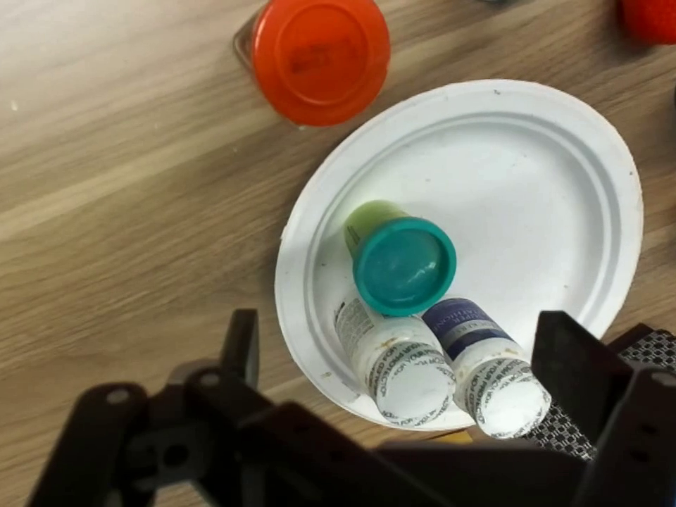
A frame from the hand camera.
(1) From the camera's viewpoint, is the spot at column 672, row 224 closer in than the spot at column 224, row 39?
1) No
2) Yes
Solution: 1
(2) Give me the depth of the spot at column 530, row 351.
1) 35.2 cm
2) 55.1 cm
3) 86.3 cm
Solution: 1
(3) Quick one: depth of the spot at column 69, row 172?
1) 37.8 cm
2) 25.8 cm
Solution: 2
(4) Report the depth value at the spot at column 66, row 255.
1) 6.5 cm
2) 13.3 cm
3) 27.3 cm
4) 56.2 cm
Solution: 3
(5) If I'm looking through this camera, how far away is the spot at column 324, row 320?
1) 31.0 cm
2) 67.0 cm
Solution: 1
(6) the depth at the spot at column 186, row 361?
1) 14.5 cm
2) 31.2 cm
Solution: 2
